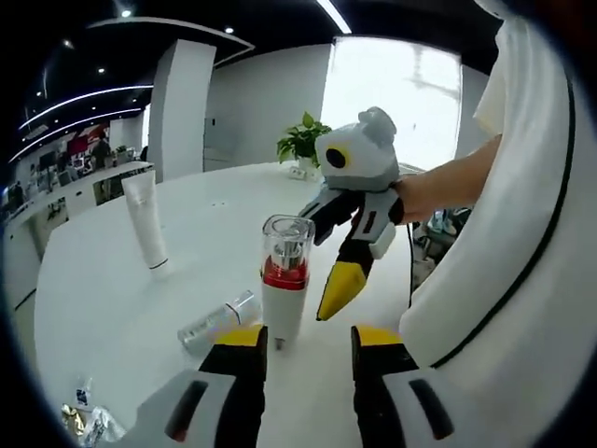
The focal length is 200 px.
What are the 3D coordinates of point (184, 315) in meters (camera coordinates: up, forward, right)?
(-0.114, 0.227, -0.177)

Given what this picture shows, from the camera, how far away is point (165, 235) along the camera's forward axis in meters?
0.40

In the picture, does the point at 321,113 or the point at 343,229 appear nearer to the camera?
the point at 343,229

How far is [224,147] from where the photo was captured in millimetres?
2934

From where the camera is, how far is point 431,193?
0.19 meters

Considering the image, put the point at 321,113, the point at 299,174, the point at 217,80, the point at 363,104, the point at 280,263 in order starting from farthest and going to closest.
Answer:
the point at 217,80
the point at 321,113
the point at 363,104
the point at 299,174
the point at 280,263

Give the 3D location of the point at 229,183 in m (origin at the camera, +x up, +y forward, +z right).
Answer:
(0.250, 0.854, -0.368)

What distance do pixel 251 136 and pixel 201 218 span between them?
268.6 centimetres

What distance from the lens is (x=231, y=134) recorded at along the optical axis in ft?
9.15

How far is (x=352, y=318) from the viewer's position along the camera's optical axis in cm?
26.9

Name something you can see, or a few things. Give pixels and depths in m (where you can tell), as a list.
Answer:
- desk (112, 308)
- small tube (216, 319): 0.210 m

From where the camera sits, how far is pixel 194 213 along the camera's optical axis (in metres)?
0.53

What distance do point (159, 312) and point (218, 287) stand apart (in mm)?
111

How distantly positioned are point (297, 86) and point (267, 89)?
1.635 ft

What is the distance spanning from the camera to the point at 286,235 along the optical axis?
14.5 centimetres

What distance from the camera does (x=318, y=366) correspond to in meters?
0.20

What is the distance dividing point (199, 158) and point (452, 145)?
332.9 centimetres

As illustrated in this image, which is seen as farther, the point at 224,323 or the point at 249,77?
the point at 249,77
